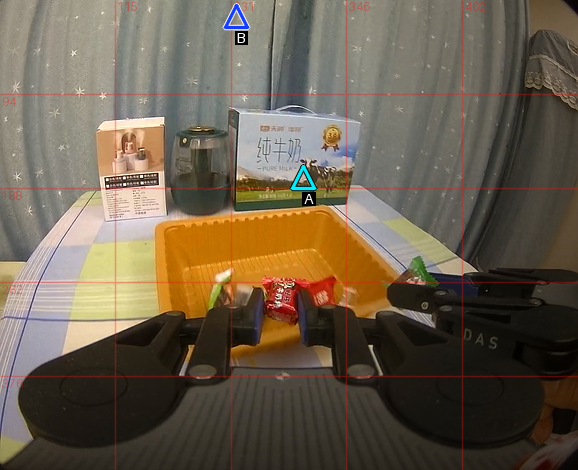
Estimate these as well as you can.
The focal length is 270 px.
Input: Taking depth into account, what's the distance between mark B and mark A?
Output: about 42.9 cm
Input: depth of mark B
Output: about 48.3 cm
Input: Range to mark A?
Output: about 57.2 cm
